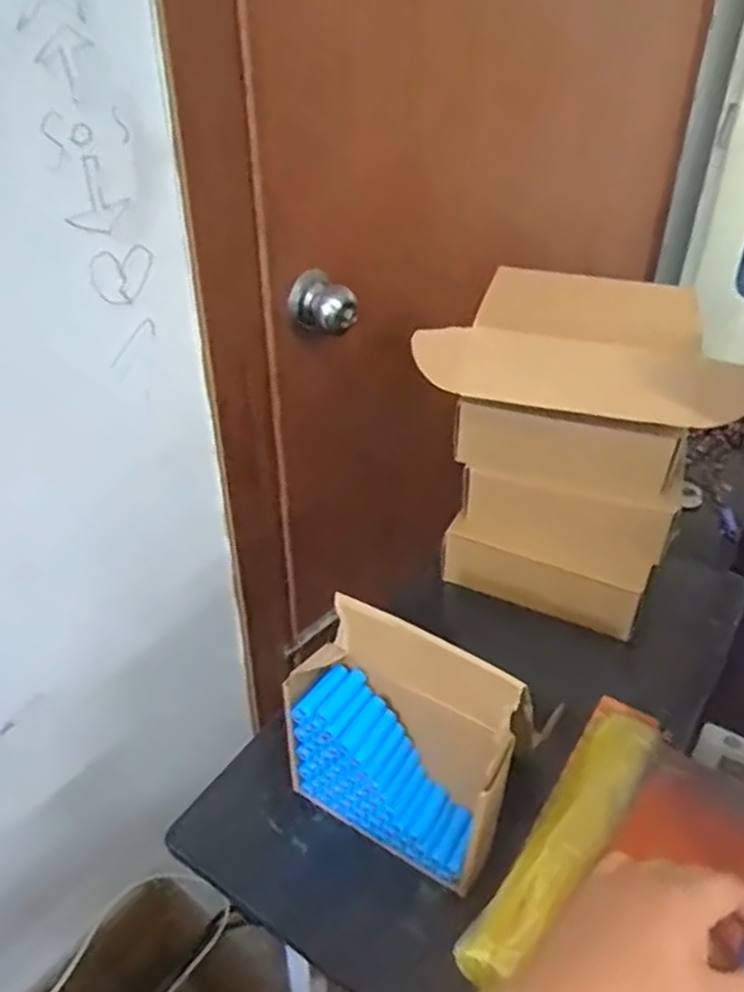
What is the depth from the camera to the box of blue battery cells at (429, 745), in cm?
58.6
